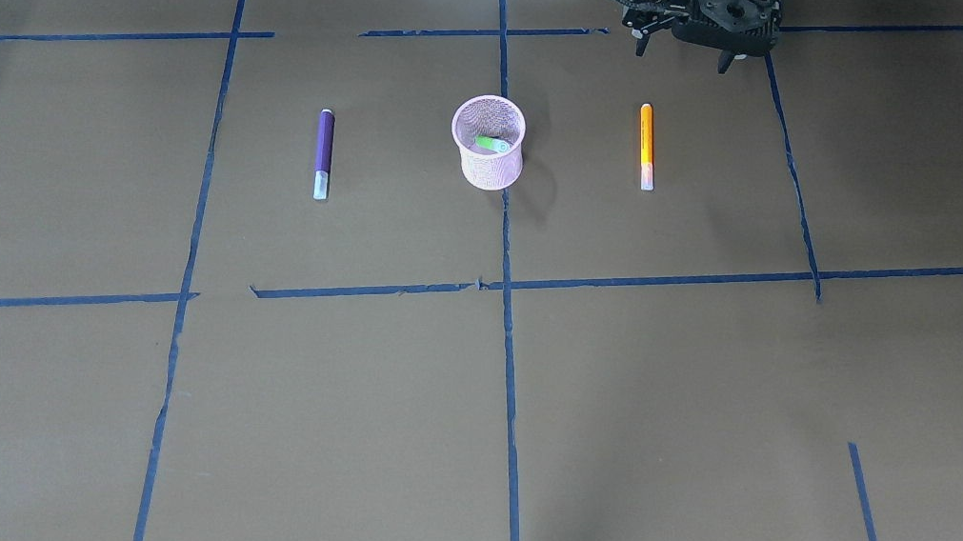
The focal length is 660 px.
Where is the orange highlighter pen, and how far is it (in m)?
(646, 114), 0.936 m
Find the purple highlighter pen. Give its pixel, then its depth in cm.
(325, 148), 89.3 cm
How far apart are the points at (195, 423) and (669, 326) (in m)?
0.57
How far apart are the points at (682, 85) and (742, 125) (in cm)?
10.5
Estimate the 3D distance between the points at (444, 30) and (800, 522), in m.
0.80
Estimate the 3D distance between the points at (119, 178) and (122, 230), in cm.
7.9
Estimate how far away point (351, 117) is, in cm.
92.1
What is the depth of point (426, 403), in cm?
77.3
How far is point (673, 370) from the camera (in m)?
0.80
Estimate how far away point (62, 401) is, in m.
0.76
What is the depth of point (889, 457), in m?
0.77
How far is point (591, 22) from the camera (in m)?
1.01
